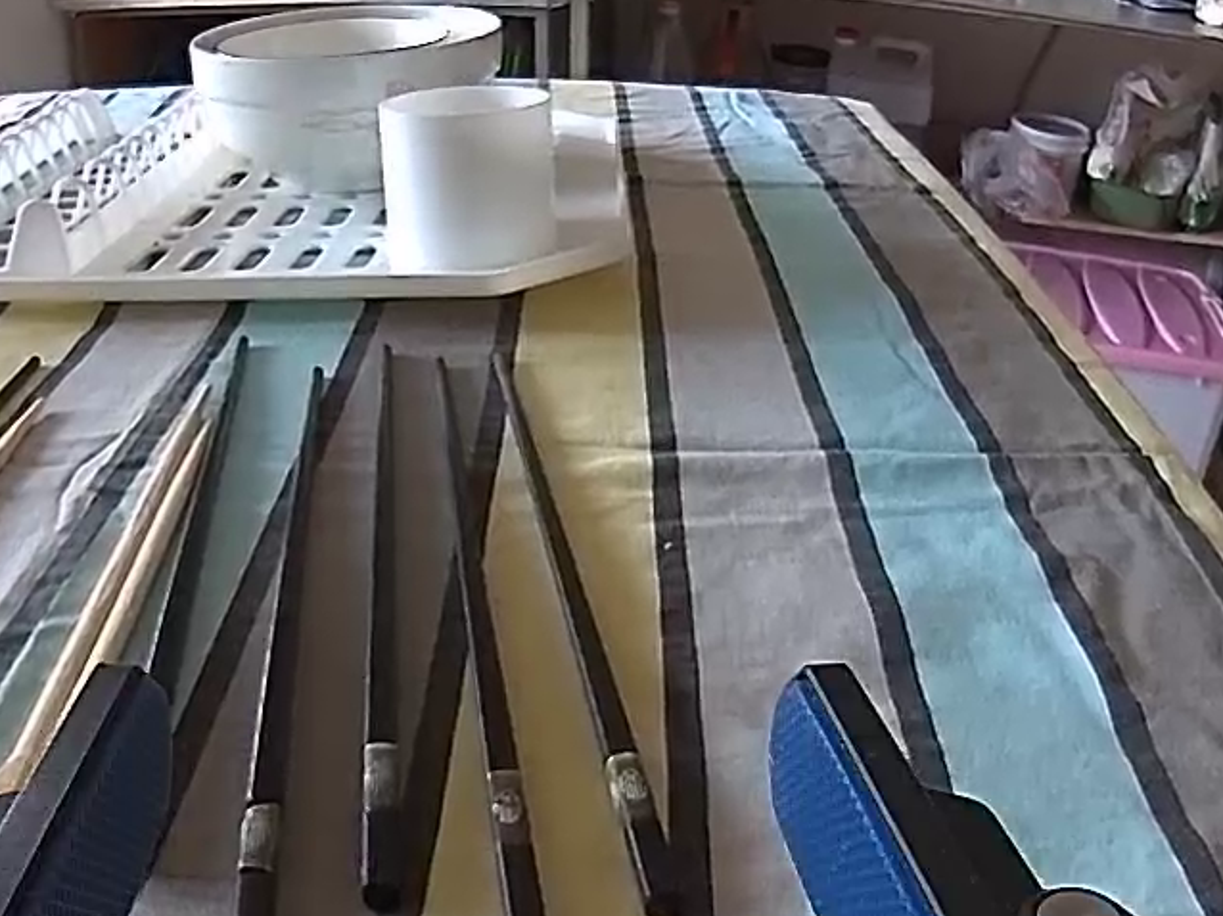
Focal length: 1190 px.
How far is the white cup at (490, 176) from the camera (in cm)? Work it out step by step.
True span ≈ 6.4 cm
Edges: (384, 183), (553, 173)
Apparent span = √((553 − 384)² + (183 − 173)²) = 169 px
Distance = focal length × true span / apparent span = 1190 × 6.4 / 169 = 45.1 cm
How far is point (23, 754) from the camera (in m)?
0.227
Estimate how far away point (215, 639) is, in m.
0.266
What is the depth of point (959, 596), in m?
0.273
